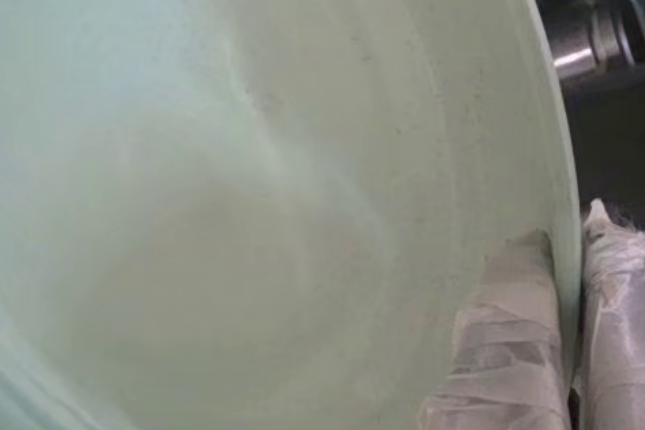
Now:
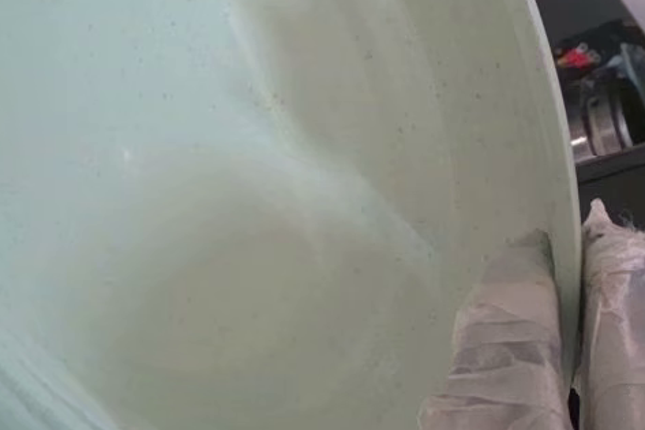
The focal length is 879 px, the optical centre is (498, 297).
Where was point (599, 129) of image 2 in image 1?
[602, 41]
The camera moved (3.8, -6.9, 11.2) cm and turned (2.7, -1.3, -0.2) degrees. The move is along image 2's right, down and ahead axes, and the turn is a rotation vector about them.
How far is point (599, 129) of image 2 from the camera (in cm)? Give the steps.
Match in image 1: (602, 41)
Lens distortion: small
With the camera's turn undone = (602, 41) rotated by (-2.7, 1.3, 0.2) degrees = (622, 85)
Parallax in y = 85 - 129 = -44 px
Pixels from centre = 85 - 297 = -212 px
Depth = (focal length * move down - pixels from centre * move ahead) / parallax = (879 * (-6.9) - (-212) * 11.2) / (-44) = (-6065.1 - (-2374.4)) / (-44) = -3690.7 / (-44) = 83.9 cm
